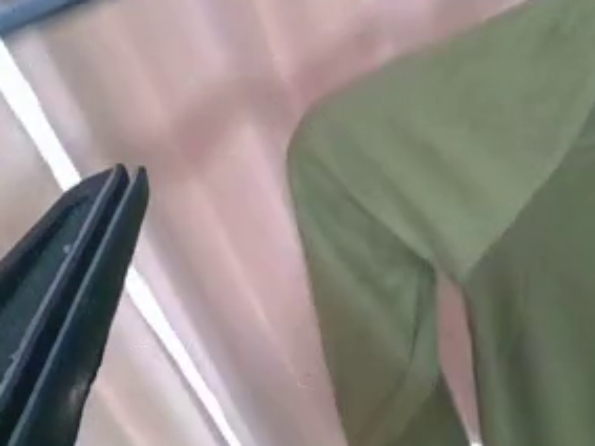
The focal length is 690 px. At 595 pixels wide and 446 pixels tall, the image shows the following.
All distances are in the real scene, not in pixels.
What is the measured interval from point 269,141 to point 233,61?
4.15 inches

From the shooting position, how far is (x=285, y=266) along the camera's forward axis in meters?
0.887

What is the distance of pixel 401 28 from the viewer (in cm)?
79.6

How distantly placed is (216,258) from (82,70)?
28.4cm

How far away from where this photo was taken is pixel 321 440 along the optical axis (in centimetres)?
108.4

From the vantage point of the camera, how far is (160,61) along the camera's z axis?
704 millimetres

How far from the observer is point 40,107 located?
667mm

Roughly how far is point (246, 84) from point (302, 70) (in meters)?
0.071

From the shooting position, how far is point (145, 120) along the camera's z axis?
0.730 meters

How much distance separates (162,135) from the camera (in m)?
0.745

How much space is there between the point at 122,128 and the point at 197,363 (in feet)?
1.106

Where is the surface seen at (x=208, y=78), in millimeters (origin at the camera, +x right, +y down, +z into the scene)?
(-93, -154, 727)

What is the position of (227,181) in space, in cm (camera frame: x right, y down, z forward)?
(-8.0, -4.9, 79.7)

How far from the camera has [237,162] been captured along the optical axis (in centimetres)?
78.6

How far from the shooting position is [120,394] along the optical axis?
89.8 cm

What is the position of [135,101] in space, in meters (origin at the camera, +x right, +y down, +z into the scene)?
(-0.168, -0.127, 0.717)

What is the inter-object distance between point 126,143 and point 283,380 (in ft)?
1.444

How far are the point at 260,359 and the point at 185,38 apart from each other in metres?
0.465
